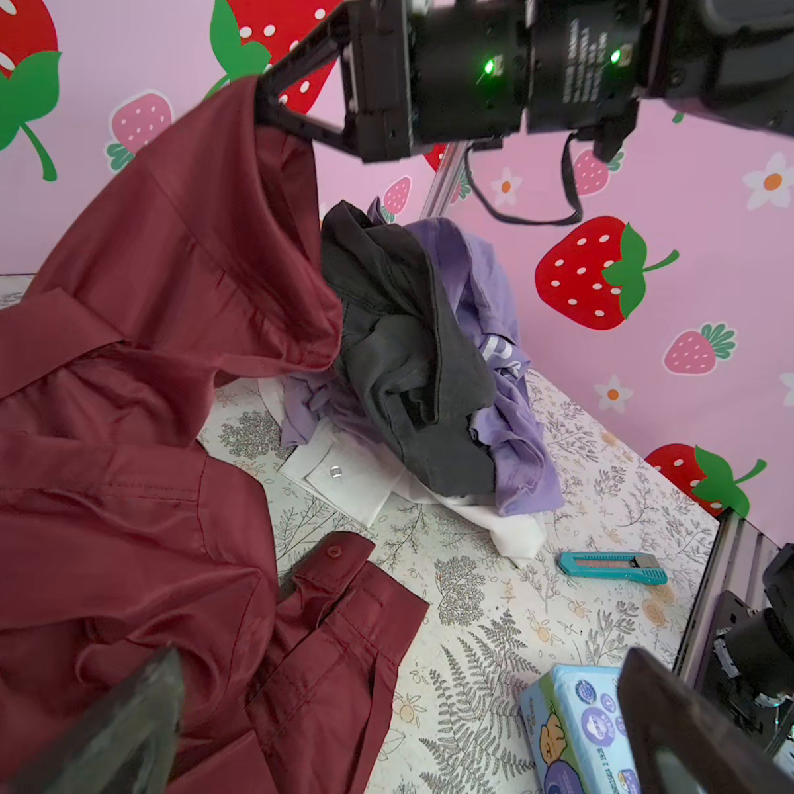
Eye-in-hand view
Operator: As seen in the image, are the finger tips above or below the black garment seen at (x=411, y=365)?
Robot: The finger tips appear below the black garment seen at (x=411, y=365) in the image.
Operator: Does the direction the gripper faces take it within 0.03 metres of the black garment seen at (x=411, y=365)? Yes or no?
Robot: no
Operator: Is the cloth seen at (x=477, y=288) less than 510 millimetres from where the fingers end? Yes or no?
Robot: yes
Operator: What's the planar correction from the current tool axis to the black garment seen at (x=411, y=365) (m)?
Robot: Aligning the claw with the black garment seen at (x=411, y=365) in the gripper frame takes 0.009 metres to the right and 0.050 metres down.
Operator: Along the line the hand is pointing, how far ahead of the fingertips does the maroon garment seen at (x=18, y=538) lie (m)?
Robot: About 0.113 metres, forward only.
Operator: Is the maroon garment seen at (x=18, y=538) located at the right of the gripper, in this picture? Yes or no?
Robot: no
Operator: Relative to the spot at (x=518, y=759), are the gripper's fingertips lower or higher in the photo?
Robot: The gripper's fingertips are higher in the photo.
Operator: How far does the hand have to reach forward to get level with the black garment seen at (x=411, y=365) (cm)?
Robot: The black garment seen at (x=411, y=365): 30.0 centimetres.
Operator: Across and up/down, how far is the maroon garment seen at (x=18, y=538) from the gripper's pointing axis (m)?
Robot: Move the gripper 0.191 metres to the left and 0.064 metres down.
